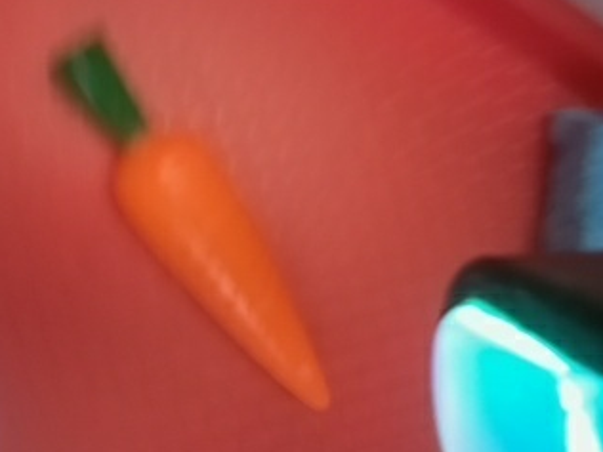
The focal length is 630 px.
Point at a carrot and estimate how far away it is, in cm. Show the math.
Pixel: (178, 201)
Endpoints: (86, 45), (296, 395)
Size in the image = sqrt((296 - 86)^2 + (395 - 45)^2) = 408 px
True size ≈ 11.5 cm
Depth = focal length * true size / size in the image = 630 * 11.5 / 408 = 17.8 cm
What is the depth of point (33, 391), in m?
0.181
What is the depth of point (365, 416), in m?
0.194
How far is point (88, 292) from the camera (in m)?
0.184
